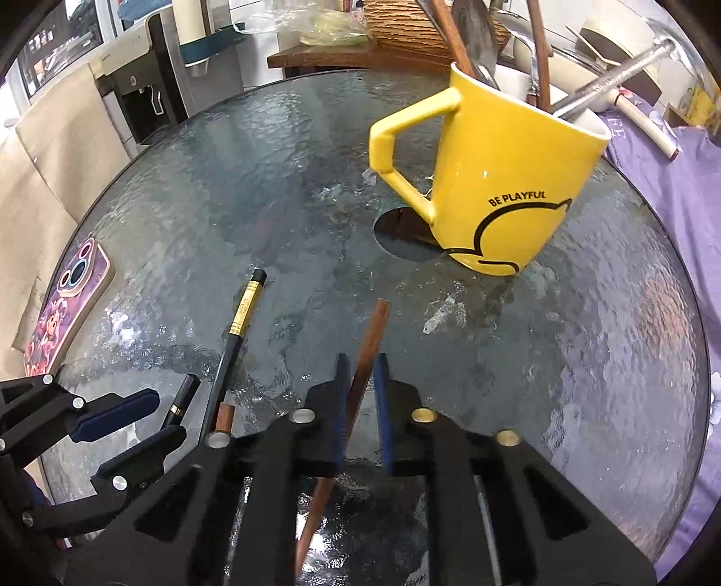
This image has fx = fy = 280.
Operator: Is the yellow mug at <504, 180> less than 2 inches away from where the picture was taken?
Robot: No
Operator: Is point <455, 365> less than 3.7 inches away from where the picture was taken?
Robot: No
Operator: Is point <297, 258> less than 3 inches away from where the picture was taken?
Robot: No
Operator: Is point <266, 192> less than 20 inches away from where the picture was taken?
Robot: Yes
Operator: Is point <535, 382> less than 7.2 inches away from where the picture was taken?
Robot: Yes
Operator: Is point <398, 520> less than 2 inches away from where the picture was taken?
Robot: No
